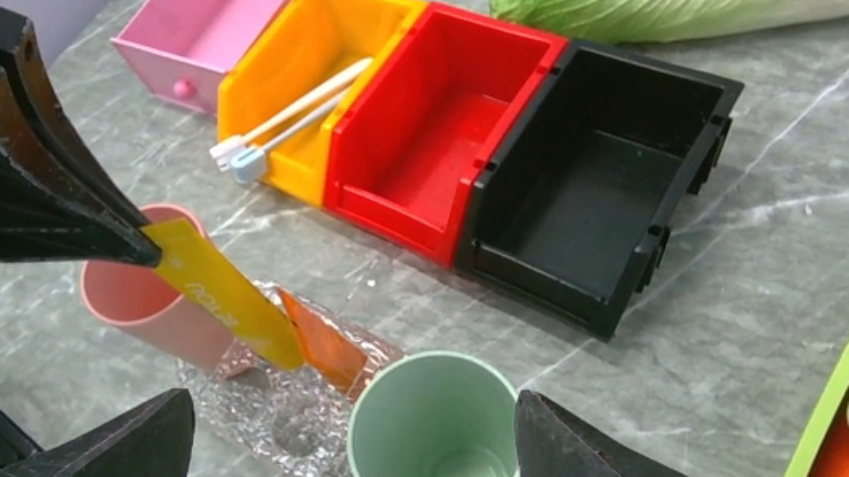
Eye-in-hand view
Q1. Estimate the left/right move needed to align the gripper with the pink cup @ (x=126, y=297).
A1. left by 16.3 cm

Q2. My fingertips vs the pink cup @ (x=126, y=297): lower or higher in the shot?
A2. lower

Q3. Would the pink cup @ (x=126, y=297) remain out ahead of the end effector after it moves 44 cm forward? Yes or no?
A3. no

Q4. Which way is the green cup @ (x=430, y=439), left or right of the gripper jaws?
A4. right

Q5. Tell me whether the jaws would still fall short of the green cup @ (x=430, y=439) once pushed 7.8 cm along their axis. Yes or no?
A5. yes

